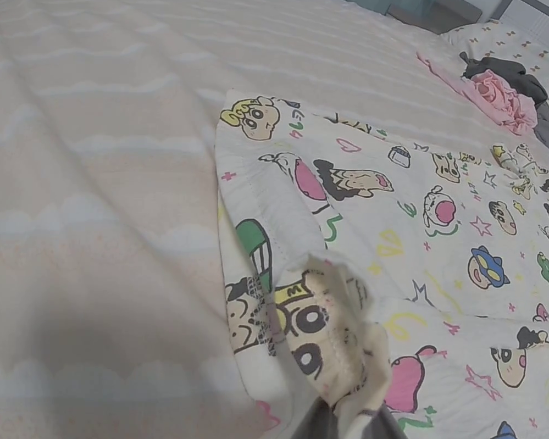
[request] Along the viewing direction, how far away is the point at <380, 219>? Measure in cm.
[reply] 18.1 cm
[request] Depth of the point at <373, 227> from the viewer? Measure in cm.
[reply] 17.4 cm
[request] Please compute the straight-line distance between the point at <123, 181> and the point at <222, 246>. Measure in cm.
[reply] 7.3 cm
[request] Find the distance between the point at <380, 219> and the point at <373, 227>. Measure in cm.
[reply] 1.1 cm
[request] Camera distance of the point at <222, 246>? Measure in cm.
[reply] 14.8 cm
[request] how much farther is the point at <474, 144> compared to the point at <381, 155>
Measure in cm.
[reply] 10.9 cm
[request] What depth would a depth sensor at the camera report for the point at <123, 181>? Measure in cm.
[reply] 16.3 cm
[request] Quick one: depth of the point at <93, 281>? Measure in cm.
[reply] 12.0 cm
